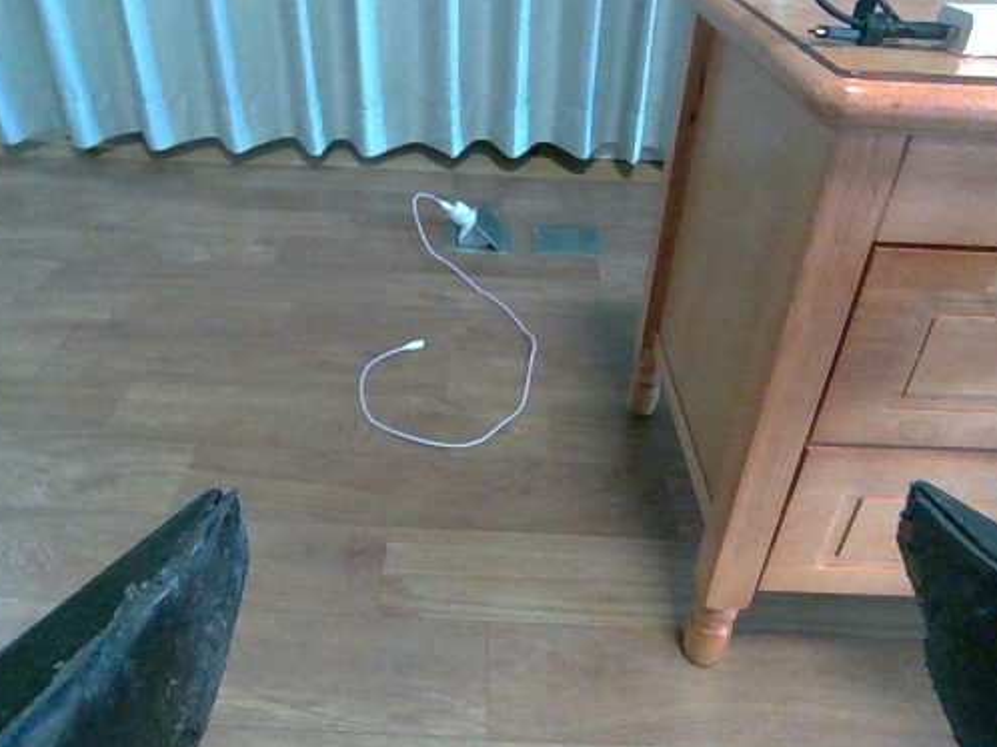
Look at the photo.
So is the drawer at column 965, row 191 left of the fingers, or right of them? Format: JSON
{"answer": "right"}

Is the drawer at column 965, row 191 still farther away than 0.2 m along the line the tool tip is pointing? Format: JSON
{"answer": true}

